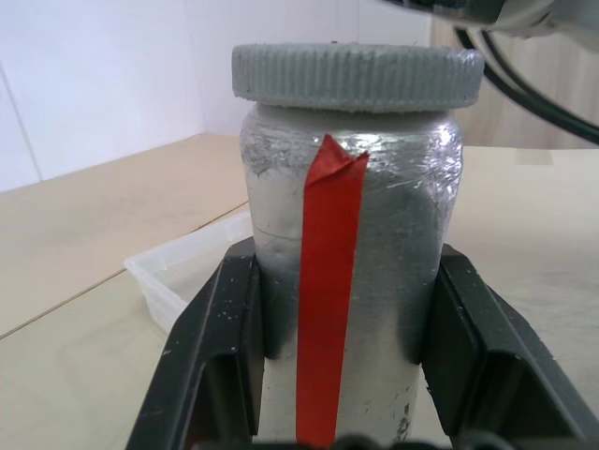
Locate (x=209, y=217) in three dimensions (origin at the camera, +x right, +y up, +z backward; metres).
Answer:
(-0.105, 0.008, -0.409)

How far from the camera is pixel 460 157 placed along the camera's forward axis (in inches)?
2.69

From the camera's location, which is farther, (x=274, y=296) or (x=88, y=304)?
(x=88, y=304)

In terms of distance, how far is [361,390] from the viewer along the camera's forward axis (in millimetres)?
79

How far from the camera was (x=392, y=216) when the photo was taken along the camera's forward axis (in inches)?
2.45

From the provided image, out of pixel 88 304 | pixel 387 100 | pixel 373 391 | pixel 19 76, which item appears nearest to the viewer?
pixel 387 100

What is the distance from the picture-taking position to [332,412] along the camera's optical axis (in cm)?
7.4

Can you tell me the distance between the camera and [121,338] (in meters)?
0.231

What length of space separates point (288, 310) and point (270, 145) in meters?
0.033

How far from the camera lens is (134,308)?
260mm

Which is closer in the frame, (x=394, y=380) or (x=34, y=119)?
(x=394, y=380)

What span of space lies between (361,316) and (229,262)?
3.0 centimetres

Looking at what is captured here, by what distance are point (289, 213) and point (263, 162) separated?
10mm

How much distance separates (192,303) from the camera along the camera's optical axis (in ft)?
0.230

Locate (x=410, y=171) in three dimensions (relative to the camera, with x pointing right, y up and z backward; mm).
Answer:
(18, 9, -61)

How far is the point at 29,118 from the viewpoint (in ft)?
1.942

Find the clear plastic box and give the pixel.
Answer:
[188,273]

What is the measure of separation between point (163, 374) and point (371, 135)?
0.052 m
